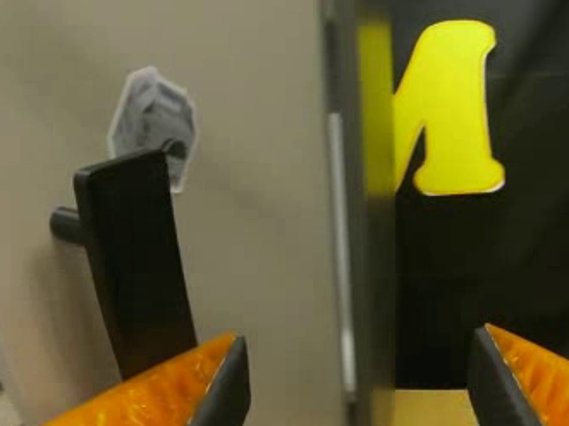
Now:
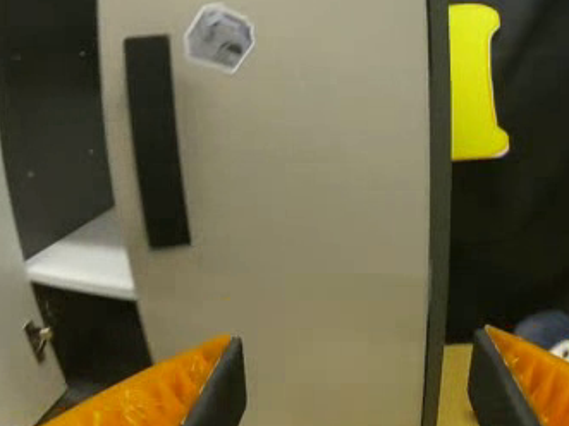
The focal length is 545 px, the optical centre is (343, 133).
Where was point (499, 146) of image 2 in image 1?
[492, 180]
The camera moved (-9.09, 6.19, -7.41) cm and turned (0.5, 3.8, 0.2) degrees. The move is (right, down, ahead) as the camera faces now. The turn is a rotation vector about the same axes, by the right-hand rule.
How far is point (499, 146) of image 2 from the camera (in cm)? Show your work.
Same point in image 1: (492, 180)
Lens distortion: too large to triangulate
Depth ~ 90.1 cm
